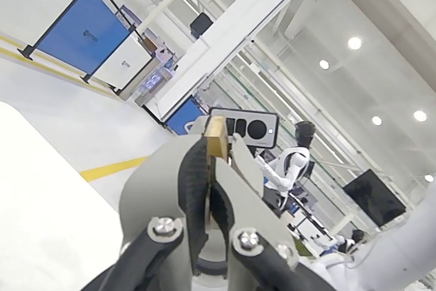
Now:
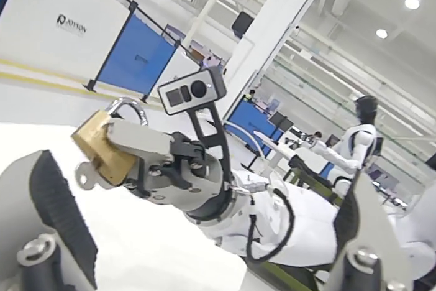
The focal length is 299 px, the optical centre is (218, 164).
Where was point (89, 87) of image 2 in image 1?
[24, 53]
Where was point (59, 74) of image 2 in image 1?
out of view
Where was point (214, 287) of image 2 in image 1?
out of view
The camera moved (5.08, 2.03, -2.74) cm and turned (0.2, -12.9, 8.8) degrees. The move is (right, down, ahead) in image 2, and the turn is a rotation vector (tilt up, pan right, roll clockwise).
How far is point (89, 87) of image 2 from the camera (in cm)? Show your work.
Same point in image 1: (24, 53)
Lens distortion: too large to triangulate
Depth by eye ≈ 348.4 cm
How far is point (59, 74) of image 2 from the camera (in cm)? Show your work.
Same point in image 1: out of view, so can't triangulate
Depth by eye ≈ 307.4 cm
